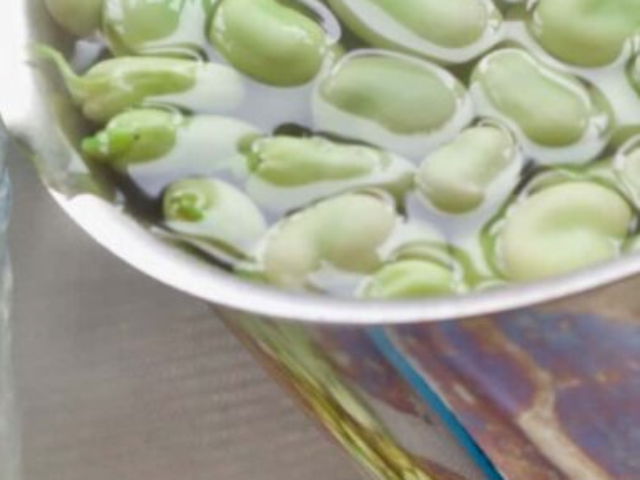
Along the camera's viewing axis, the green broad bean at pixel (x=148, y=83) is 43.9cm out.
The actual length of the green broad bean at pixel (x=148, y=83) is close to 2.5cm.
